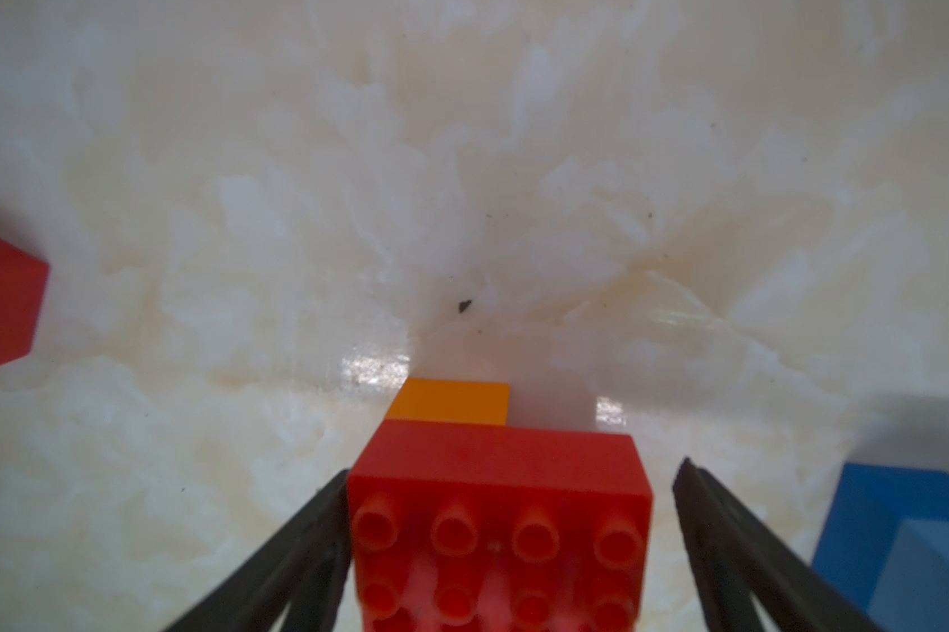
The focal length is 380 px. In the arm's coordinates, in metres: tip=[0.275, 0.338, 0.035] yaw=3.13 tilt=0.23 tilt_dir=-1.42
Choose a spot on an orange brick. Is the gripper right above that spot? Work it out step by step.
Orange brick: pixel (451, 402)
Spot straight below the gripper: (525, 499)
Gap right in the picture ≈ -0.021 m
Gap up in the picture ≈ 0.018 m
Picture right, in the arm's axes = (cos(yaw), sin(yaw)) = (cos(3.13), sin(3.13)) = (-1.000, 0.012)
Picture up, in the arm's axes = (-sin(yaw), cos(yaw)) = (-0.012, -1.000)
Move = gap right · picture right + gap up · picture up = -0.021 · (-1.000, 0.012) + 0.018 · (-0.012, -1.000) = (0.021, -0.018) m
Goal = tip + move = (0.275, 0.338) + (0.021, -0.018) = (0.296, 0.320) m
Distance to move = √(0.021² + (-0.018)²) = 0.028 m
Lined up (within 0.02 m)? 0.028 ≥ 0.02, so no
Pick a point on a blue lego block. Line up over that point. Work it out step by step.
Blue lego block: pixel (929, 541)
Spot straight below the gripper: (525, 499)
Gap right in the picture ≈ 0.101 m
Gap up in the picture ≈ -0.009 m
Picture right, in the arm's axes = (cos(yaw), sin(yaw)) = (cos(3.13), sin(3.13)) = (-1.000, 0.012)
Picture up, in the arm's axes = (-sin(yaw), cos(yaw)) = (-0.012, -1.000)
Move = gap right · picture right + gap up · picture up = 0.101 · (-1.000, 0.012) + (-0.009) · (-0.012, -1.000) = (-0.101, 0.010) m
Goal = tip + move = (0.275, 0.338) + (-0.101, 0.010) = (0.174, 0.348) m
Distance to move = √((-0.101)² + 0.010²) = 0.101 m
Lined up before moving (within 0.02 m)? 0.101 ≥ 0.02, so no
